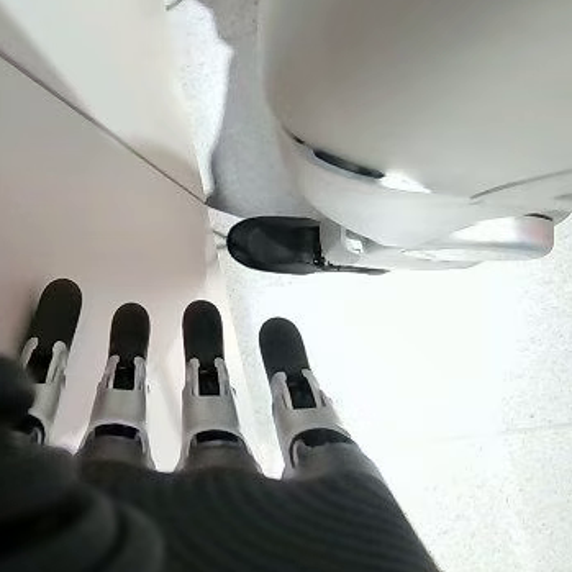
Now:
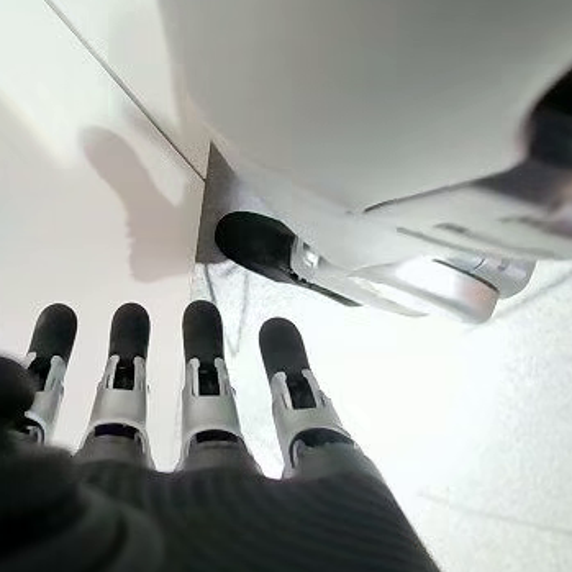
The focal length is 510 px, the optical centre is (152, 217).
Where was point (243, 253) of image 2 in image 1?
[262, 256]
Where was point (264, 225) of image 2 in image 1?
[279, 225]
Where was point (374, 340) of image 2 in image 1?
[413, 296]
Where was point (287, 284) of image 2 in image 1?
[313, 271]
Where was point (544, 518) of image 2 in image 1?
out of view
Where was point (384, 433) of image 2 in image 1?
[454, 382]
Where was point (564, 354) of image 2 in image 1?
out of view
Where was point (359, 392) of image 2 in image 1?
[417, 351]
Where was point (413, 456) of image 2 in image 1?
[489, 394]
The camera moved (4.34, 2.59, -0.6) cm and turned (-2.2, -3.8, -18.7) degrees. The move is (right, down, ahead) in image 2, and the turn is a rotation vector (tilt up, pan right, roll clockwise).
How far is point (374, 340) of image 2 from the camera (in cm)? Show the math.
Match in image 1: (413, 296)
Lens distortion: too large to triangulate
Depth: about 56.9 cm
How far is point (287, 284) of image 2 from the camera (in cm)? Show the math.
Match in image 1: (313, 271)
Lens distortion: small
With the camera's turn undone = (313, 271) rotated by (2.2, 3.8, 18.7) degrees = (326, 308)
Shift in x = 326 - 287 = 39 px
Pixels from centre = 326 - 152 = 174 px
Depth = (focal length * move right - pixels from centre * move ahead) / shift = (510 * 4.34 - 174 * (-0.6)) / 39 = (2213.4 - (-104.4)) / 39 = 2317.8 / 39 = 59.4 cm
